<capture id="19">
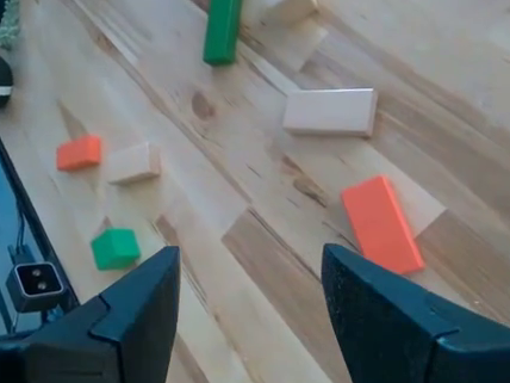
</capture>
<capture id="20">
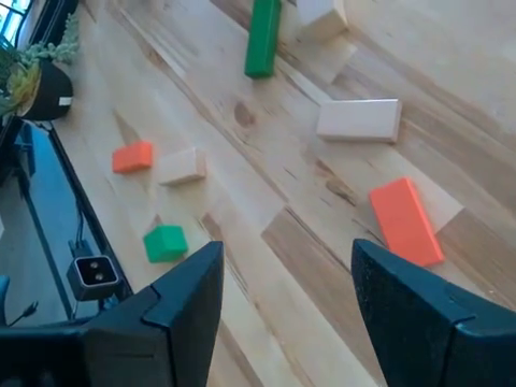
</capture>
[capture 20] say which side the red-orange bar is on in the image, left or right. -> Right
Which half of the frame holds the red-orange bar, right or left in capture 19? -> Right
